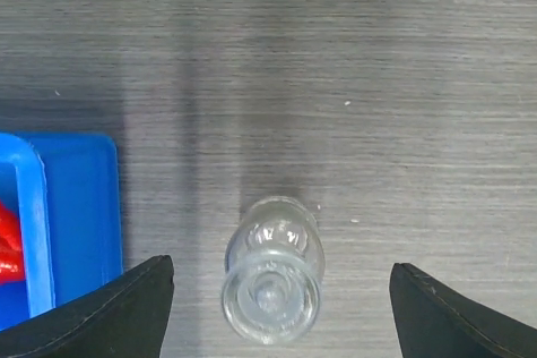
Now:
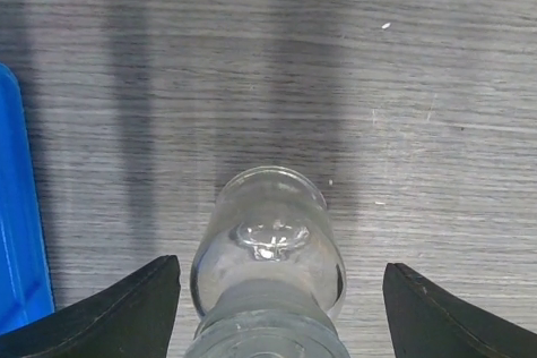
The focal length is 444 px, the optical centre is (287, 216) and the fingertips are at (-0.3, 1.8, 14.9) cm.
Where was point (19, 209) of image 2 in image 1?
[109, 232]
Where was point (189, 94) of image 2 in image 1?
[222, 151]
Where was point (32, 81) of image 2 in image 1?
[123, 146]
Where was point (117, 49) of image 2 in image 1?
[177, 124]
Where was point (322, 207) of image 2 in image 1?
[314, 225]
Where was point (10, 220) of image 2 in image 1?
[102, 240]
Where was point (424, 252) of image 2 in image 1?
[390, 256]
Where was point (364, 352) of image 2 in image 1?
[353, 341]
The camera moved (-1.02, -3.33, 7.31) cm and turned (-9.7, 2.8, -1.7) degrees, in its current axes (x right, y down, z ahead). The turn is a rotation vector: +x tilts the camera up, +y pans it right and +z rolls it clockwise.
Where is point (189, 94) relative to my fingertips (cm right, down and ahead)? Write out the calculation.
Same point in image 1: (222, 151)
Lens distortion: small
Without the rotation = (222, 151) rotated by (9.7, -2.8, 1.7) degrees = (200, 68)
Parallax in y = 68 - 94 = -26 px
Pixels from centre = 68 - 216 = -148 px
Depth = (focal length × move down - pixels from centre × move ahead) / parallax = (444 × (-3.33) - (-148) × 7.31) / (-26) = (-1478.52 - (-1081.88)) / (-26) = -396.64 / (-26) = 15.3 cm
Right of the camera = (x - centre x) × depth / focal length = (189 - 287) × 15.3 / 444 = -3.4 cm
Down from the camera = (y - centre y) × depth / focal length = (94 - 216) × 15.3 / 444 = -4.2 cm
From the fingertips = (right, down, depth) - fingertips = (-3.4, -4.2, 15.3) - (-0.3, 1.8, 14.9) = (-3.1, -6.0, 0.4) cm
Between the fingers? no
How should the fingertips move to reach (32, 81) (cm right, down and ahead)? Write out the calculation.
Same point in image 1: (123, 146)
Lens distortion: small
Without the rotation = (123, 146) rotated by (9.7, -2.8, 1.7) degrees = (93, 58)
Parallax in x = 93 - 32 = 61 px
Pixels from centre = 93 - 287 = -194 px
Depth = (focal length × move right - pixels from centre × move ahead) / parallax = (444 × (-1.02) - (-194) × 7.31) / 61 = (-452.88 - (-1418.14)) / 61 = 965.26 / 61 = 15.8 cm
Right of the camera ≈ -9.2 cm
Down from the camera ≈ -4.9 cm
From the fingertips = (right, down, depth) - fingertips = (-9.2, -4.9, 15.8) - (-0.3, 1.8, 14.9) = (-8.9, -6.7, 0.9) cm
Between the fingers? no
